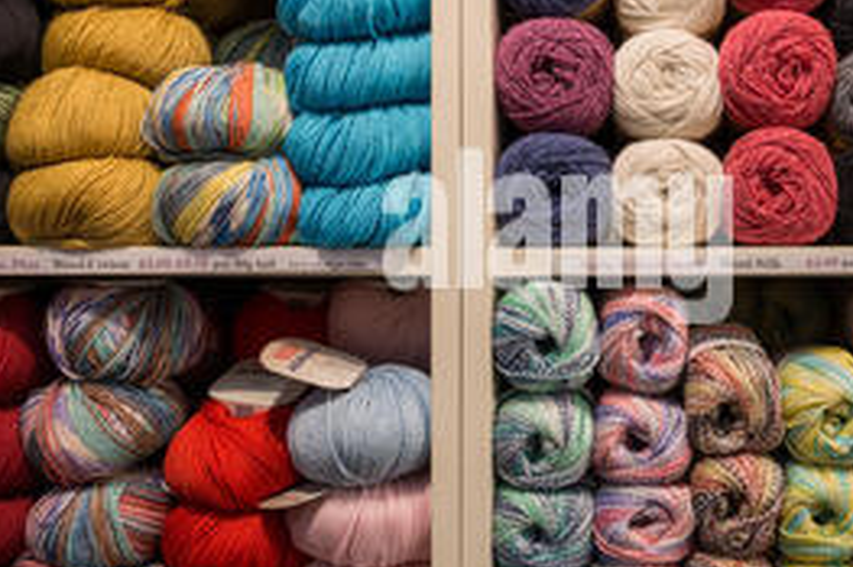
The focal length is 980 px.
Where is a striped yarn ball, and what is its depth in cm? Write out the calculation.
Pixel: (98, 429)
Opposite edges: (21, 442), (186, 409)
Span in the image = sqrt((186 - 21)^2 + (442 - 409)^2) = 168 px
Actual span ≈ 12.5 cm
Distance = focal length * actual span / span in the image = 980 * 12.5 / 168 = 72.9 cm
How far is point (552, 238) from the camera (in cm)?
70.3
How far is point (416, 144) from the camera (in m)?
0.700
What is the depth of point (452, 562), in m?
0.700
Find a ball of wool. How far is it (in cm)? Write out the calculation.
Pixel: (364, 429)
Opposite edges: (293, 458), (429, 403)
Span in the image = sqrt((429 - 293)^2 + (458 - 403)^2) = 147 px
Actual span ≈ 10.5 cm
Distance = focal length * actual span / span in the image = 980 * 10.5 / 147 = 70.0 cm
